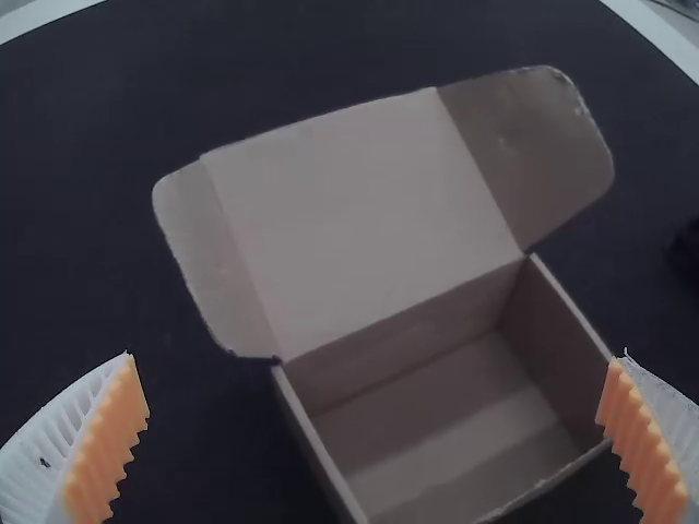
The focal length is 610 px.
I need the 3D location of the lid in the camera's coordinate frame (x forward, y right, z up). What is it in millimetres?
(338, -32, 26)
